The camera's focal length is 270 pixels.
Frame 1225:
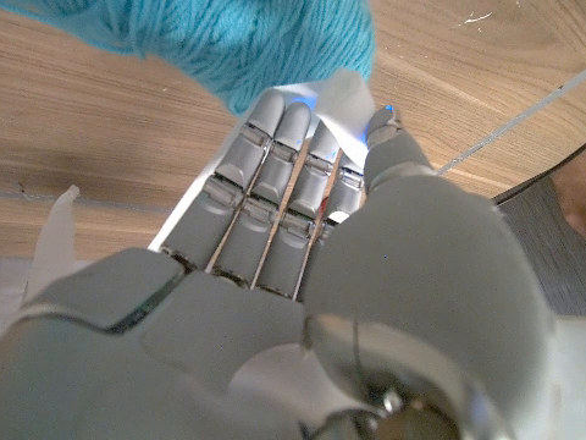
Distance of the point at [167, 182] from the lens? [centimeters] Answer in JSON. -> {"answer_cm": 40}
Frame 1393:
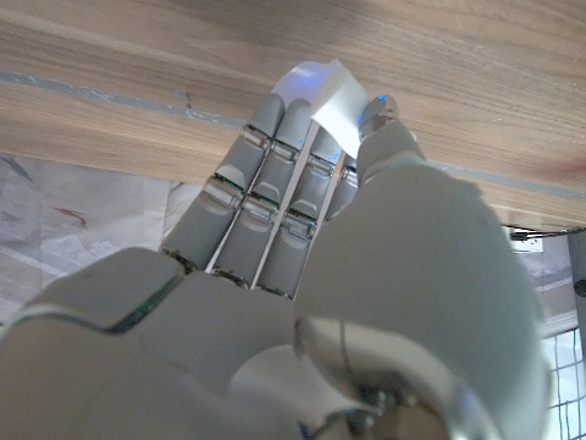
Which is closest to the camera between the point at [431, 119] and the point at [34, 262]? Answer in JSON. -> {"answer": "point at [431, 119]"}
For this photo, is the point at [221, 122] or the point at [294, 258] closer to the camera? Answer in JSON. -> {"answer": "point at [294, 258]"}
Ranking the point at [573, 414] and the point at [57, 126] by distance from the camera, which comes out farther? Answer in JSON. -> {"answer": "point at [573, 414]"}
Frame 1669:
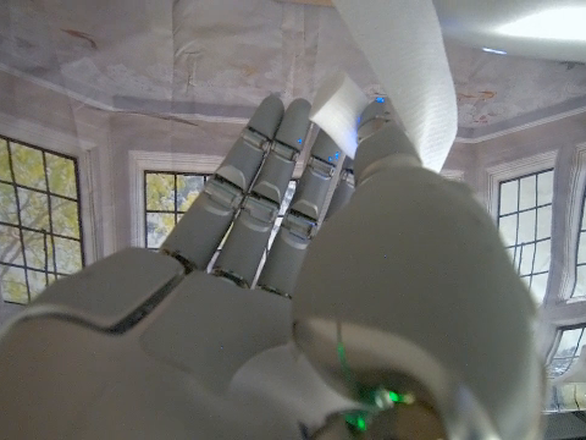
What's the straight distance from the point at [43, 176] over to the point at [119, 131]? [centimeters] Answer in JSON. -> {"answer_cm": 16}
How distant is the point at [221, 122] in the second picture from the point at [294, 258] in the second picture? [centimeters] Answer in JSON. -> {"answer_cm": 24}
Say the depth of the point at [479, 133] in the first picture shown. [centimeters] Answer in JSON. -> {"answer_cm": 40}
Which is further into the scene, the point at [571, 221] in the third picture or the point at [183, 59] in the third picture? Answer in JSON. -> {"answer": "point at [571, 221] in the third picture"}
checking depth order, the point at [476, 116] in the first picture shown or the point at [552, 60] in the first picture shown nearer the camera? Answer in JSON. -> {"answer": "point at [552, 60] in the first picture shown"}
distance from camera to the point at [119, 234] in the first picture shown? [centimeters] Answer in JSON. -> {"answer_cm": 52}
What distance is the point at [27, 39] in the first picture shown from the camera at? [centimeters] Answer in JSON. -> {"answer_cm": 22}
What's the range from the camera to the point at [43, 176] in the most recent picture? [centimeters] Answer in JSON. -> {"answer_cm": 48}
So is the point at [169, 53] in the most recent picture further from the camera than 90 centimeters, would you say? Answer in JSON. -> {"answer": false}
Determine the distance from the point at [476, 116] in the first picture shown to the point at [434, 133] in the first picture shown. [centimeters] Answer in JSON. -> {"answer_cm": 5}
